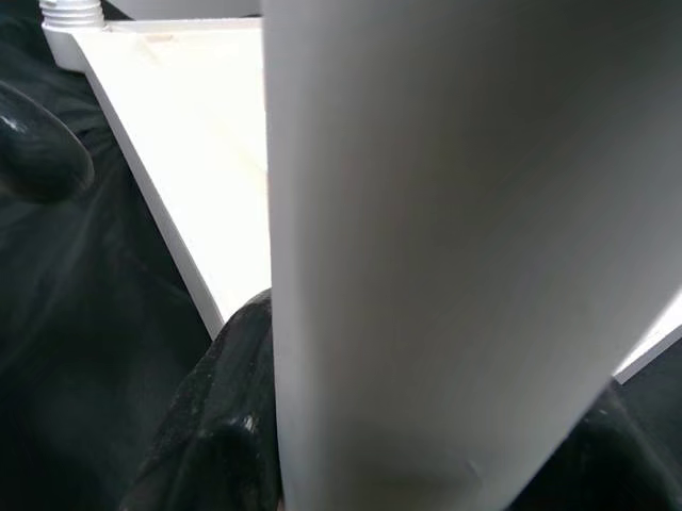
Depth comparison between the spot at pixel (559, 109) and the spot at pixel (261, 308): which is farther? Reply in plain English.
Looks like the spot at pixel (261, 308).
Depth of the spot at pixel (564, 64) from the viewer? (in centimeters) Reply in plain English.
That's 4.5 centimetres.
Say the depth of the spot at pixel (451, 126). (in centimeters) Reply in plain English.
Roughly 5.0 centimetres.
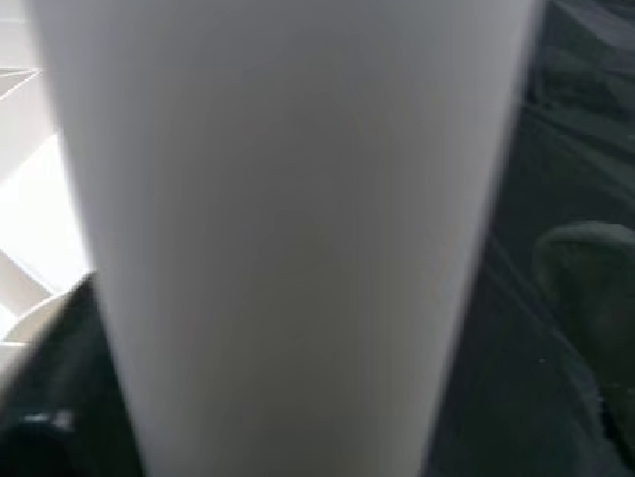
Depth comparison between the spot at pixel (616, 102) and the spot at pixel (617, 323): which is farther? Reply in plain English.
Looks like the spot at pixel (616, 102).
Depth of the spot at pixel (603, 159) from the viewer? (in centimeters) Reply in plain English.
That's 24.5 centimetres.
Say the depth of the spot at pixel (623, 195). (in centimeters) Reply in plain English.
Roughly 22.5 centimetres.
